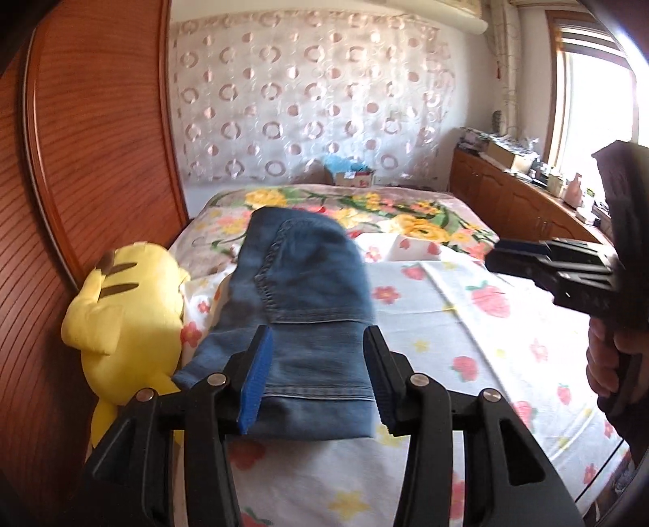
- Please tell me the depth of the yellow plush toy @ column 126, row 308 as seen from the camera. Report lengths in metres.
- 0.357 metres.
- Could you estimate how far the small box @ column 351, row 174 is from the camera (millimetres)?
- 1773 millimetres.
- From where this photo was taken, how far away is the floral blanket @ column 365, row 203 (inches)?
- 47.9 inches.
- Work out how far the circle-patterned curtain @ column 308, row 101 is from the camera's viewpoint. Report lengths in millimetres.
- 1574 millimetres.
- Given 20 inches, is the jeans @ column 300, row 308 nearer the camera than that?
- Yep.
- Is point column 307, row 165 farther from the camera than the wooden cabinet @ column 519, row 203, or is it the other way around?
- Point column 307, row 165.
